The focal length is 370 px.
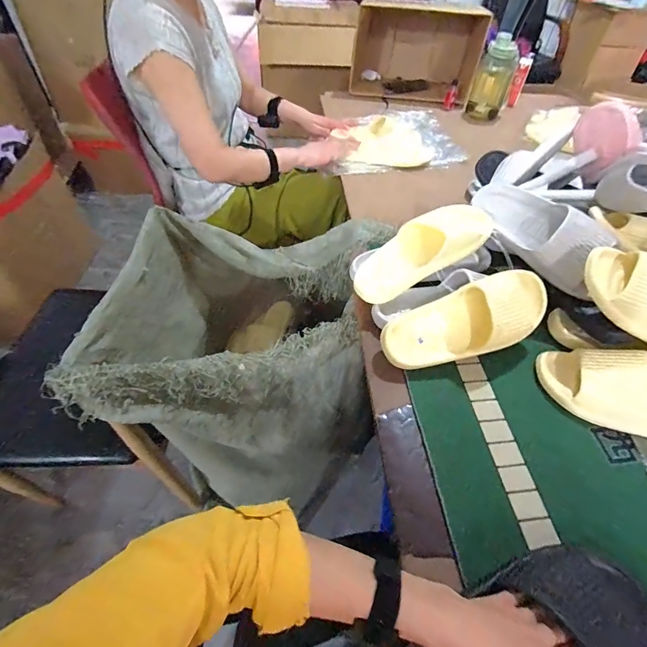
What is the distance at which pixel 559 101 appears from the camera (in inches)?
49.52

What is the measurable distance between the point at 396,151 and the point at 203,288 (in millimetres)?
624

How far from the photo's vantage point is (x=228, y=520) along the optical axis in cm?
30.8

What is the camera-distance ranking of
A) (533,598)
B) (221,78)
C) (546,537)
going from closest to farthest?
(533,598), (546,537), (221,78)

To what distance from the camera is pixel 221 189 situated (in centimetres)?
100.0

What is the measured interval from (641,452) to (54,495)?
1274 mm

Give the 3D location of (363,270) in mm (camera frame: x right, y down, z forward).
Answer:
(66, -88, 613)

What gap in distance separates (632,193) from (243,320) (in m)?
0.915

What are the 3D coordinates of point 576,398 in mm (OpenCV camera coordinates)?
(357, 105, 518)

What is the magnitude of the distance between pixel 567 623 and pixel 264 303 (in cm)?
93.6

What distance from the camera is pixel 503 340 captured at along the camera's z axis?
1.749 feet

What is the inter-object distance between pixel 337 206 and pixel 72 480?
1.048 metres

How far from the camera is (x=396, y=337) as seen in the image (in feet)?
1.776

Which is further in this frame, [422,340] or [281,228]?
[281,228]

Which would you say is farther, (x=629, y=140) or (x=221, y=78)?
(x=221, y=78)

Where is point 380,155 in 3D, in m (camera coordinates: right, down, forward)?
(0.148, -0.440, 0.959)

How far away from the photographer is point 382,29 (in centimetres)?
130.8

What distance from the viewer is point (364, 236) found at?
2.485 feet

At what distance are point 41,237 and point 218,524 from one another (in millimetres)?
1651

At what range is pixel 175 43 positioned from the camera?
2.531 feet

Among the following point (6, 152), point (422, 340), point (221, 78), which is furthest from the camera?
point (6, 152)

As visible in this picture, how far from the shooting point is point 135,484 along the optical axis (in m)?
1.078

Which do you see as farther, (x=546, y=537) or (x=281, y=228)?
(x=281, y=228)
